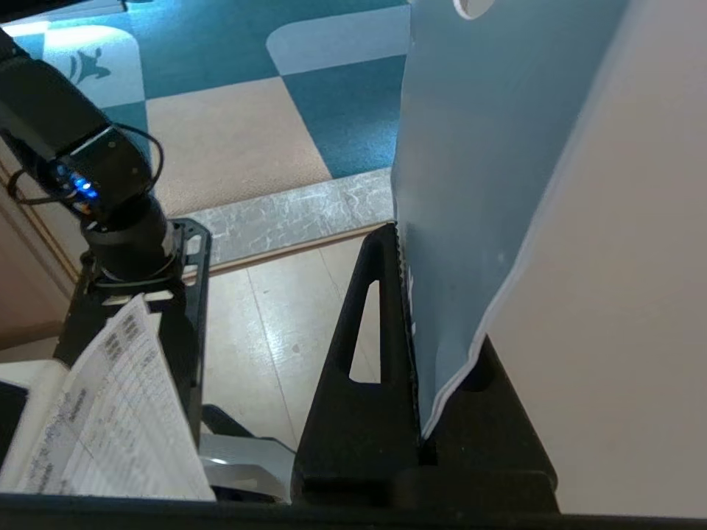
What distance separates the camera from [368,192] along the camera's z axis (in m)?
1.440

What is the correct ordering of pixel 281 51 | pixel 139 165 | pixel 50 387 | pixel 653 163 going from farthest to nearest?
pixel 281 51, pixel 139 165, pixel 653 163, pixel 50 387

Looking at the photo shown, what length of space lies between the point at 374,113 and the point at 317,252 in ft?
2.330

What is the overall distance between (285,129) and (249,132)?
0.127 m

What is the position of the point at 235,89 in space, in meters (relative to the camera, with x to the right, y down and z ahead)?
(-0.468, -0.693, 1.879)

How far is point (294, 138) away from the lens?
1651mm

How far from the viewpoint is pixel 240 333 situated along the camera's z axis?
1144 millimetres

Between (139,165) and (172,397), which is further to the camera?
(139,165)

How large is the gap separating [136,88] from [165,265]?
65.77 inches

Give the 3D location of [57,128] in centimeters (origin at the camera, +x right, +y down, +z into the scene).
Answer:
(-25.6, -11.8, 41.0)

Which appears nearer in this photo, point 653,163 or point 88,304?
point 653,163

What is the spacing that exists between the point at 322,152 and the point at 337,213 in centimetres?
31.4

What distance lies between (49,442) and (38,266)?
93.4 cm

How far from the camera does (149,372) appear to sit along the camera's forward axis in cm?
32.0

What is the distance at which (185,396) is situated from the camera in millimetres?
464

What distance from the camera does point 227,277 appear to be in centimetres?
125.3

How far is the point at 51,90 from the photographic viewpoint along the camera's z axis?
16.28 inches

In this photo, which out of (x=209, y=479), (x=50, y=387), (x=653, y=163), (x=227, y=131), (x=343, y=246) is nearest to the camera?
(x=50, y=387)

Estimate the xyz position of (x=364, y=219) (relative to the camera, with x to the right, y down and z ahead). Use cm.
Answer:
(2.9, -13.0, 137.1)

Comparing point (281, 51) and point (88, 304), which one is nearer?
point (88, 304)

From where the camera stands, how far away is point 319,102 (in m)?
1.804

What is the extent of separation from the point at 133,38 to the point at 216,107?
78.5 centimetres

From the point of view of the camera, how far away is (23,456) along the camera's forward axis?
0.210 meters
